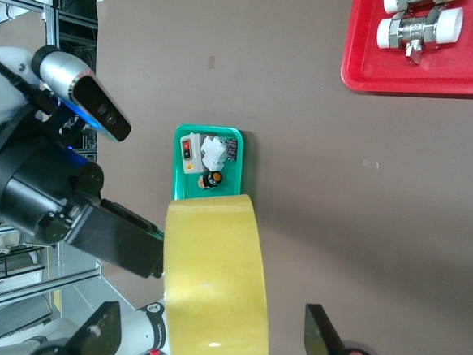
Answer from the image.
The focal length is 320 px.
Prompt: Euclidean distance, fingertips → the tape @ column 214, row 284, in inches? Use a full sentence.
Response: Distance from the claw tips to the tape @ column 214, row 284 is estimated at 1.0in.

